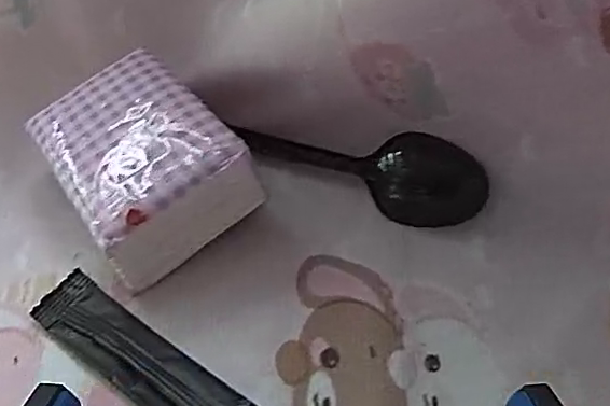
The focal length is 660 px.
If the black plastic spoon at (404, 179) and the black sachet at (189, 391) traded places, would the black plastic spoon at (404, 179) end up to the left or right of the black sachet at (189, 391)?
Left
Suppose the pink checked tissue pack at (143, 169) and the black plastic spoon at (404, 179) swapped spots. In the image, which side of the pink checked tissue pack at (143, 169) would the black plastic spoon at (404, 179) then be on: right or left?
Left
Of left or right, which half of the picture contains the pink checked tissue pack at (143, 169)?
Left
When a scanner sweeps this picture from top to bottom, does it reach the black plastic spoon at (404, 179) later than the black sachet at (189, 391)?
No
Would it be wrong to say the black sachet at (189, 391) is in the right half of the picture?
Yes
